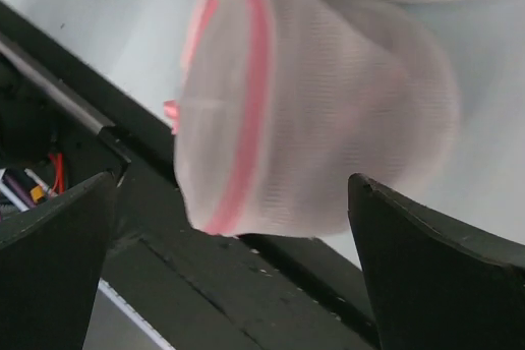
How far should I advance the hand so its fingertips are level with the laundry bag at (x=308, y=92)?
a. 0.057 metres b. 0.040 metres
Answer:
a
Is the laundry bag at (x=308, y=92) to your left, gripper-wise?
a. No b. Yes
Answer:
a
